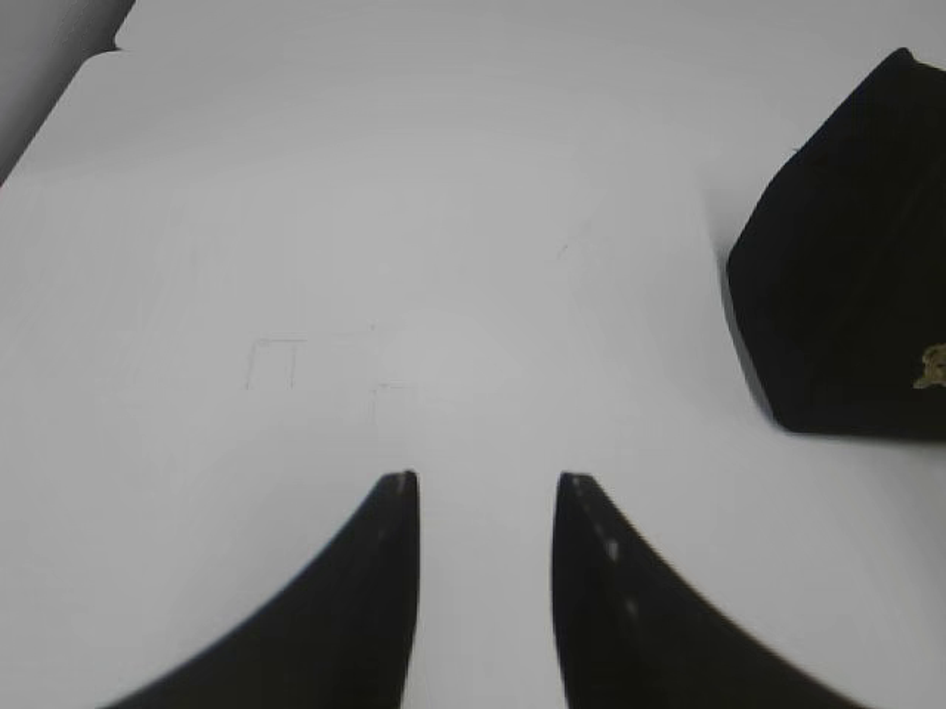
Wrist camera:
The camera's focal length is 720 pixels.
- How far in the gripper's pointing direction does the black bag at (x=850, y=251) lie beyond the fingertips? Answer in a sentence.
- Projected onto the approach axis, the distance from the fingertips to the black bag at (x=850, y=251) comes to 222 millimeters.
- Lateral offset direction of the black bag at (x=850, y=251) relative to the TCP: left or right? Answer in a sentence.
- To line up with the black bag at (x=850, y=251), the gripper must shift right.
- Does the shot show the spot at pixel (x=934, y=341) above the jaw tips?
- Yes.
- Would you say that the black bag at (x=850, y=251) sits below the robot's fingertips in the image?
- No.
